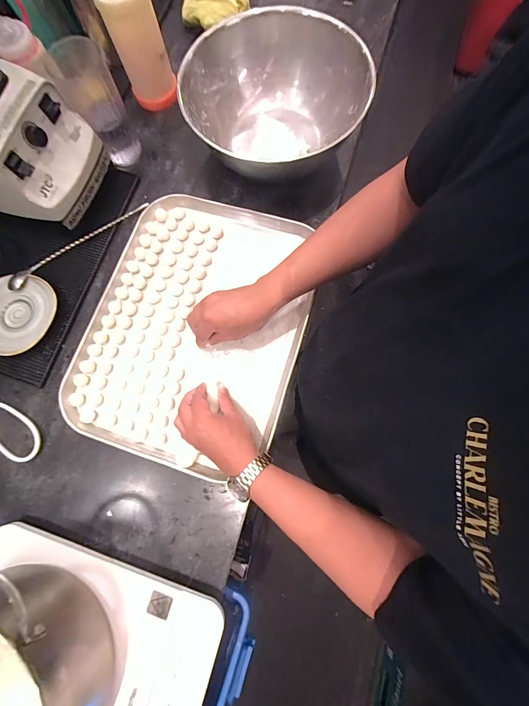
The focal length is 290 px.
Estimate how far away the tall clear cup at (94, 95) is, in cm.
52.0
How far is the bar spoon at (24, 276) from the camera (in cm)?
54.1
